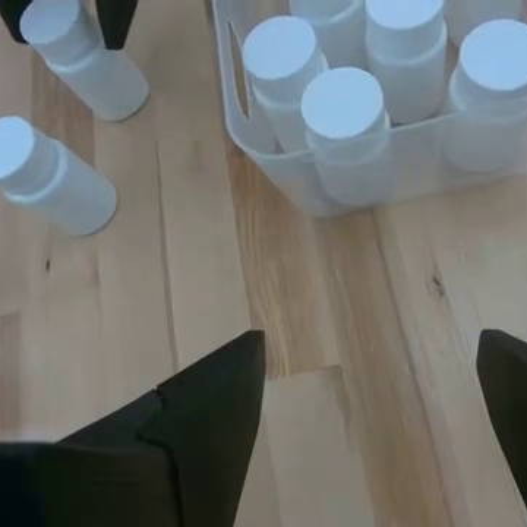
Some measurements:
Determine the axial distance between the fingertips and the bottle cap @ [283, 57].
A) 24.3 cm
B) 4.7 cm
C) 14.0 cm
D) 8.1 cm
C)
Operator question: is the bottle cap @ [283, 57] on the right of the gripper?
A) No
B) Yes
A)
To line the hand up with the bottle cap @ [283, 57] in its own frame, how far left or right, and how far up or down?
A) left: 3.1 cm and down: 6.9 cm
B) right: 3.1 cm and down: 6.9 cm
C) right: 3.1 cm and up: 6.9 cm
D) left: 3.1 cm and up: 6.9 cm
D)
